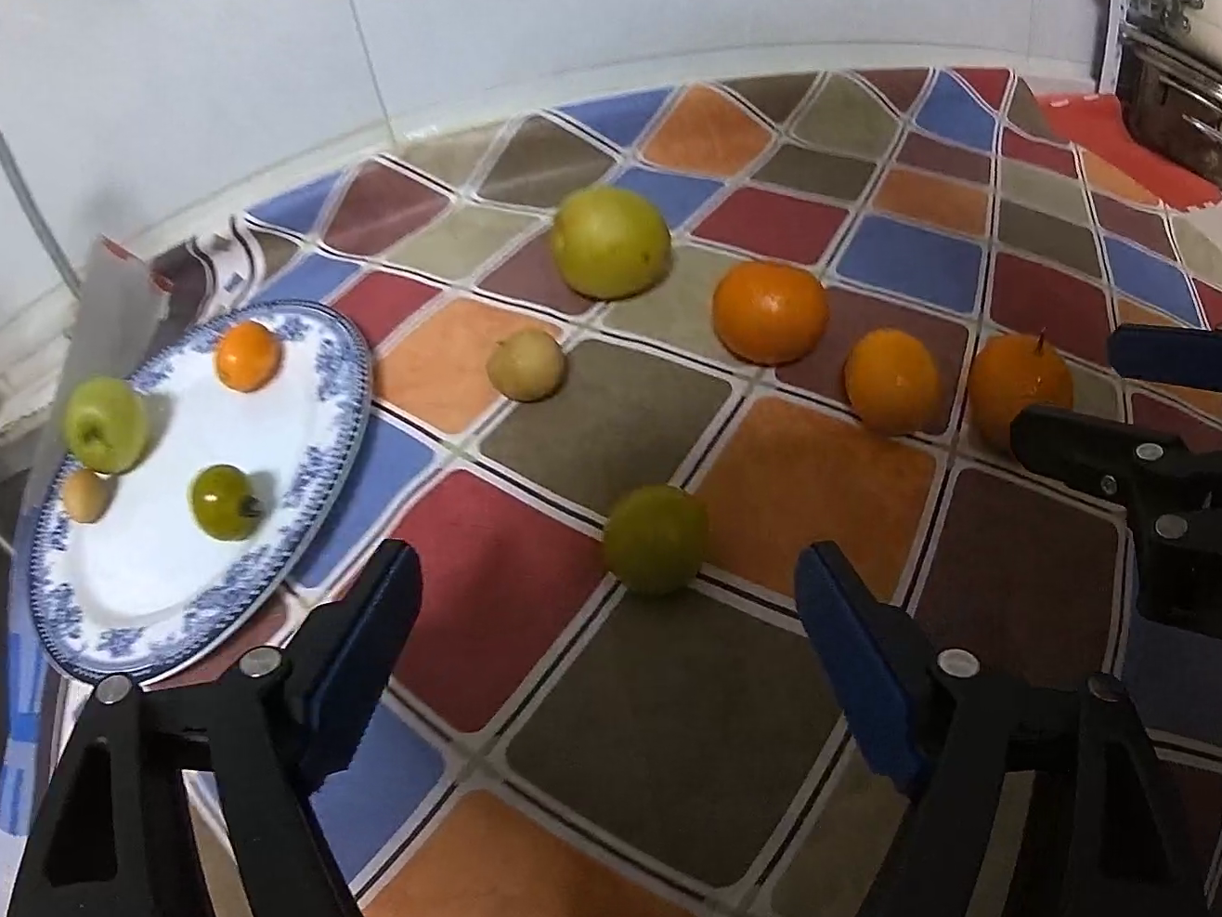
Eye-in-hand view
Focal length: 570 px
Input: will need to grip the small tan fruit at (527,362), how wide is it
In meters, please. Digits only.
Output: 0.027
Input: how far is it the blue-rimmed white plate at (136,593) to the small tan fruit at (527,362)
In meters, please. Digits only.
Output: 0.192
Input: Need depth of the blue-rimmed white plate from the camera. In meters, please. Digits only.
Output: 0.164
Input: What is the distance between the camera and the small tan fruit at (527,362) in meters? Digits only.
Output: 0.200
